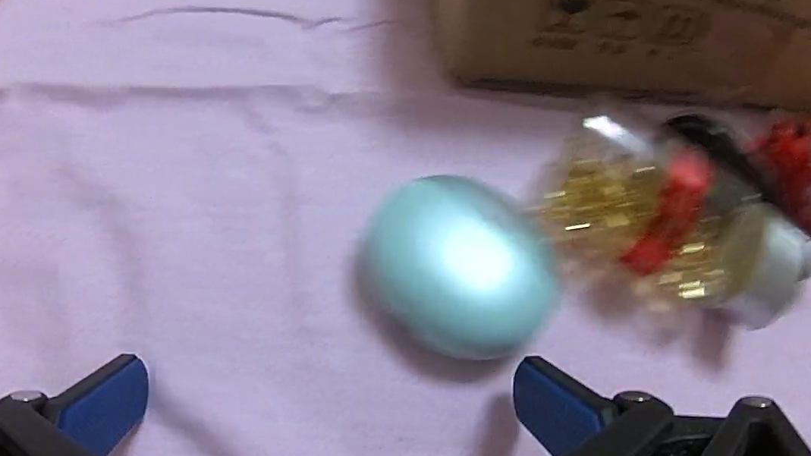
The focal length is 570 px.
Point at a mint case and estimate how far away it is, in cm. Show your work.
Location: (458, 266)
Opposite edges: (383, 200), (536, 333)
Size in pixels = √((536 - 383)² + (333 - 200)²) = 203 px
Actual size ≈ 5.9 cm
Depth = focal length · actual size / size in pixels = 570 · 5.9 / 203 = 16.6 cm
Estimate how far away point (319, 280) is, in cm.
17.1
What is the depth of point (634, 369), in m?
0.160
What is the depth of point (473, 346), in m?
0.149
